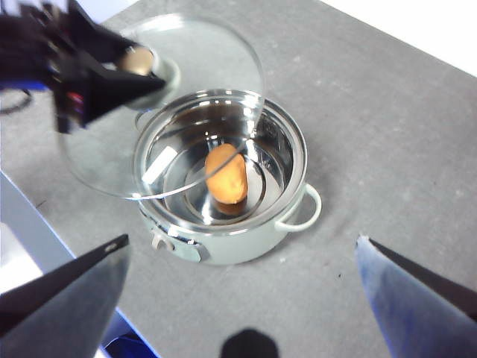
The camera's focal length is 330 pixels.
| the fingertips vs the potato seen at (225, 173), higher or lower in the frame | lower |
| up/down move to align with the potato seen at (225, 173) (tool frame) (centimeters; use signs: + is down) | +9 |
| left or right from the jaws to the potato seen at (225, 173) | left |
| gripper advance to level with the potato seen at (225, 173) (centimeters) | 33 |
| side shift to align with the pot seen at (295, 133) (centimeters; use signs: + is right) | +7 |
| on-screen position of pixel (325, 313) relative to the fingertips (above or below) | below |
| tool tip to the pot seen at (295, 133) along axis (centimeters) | 34 |
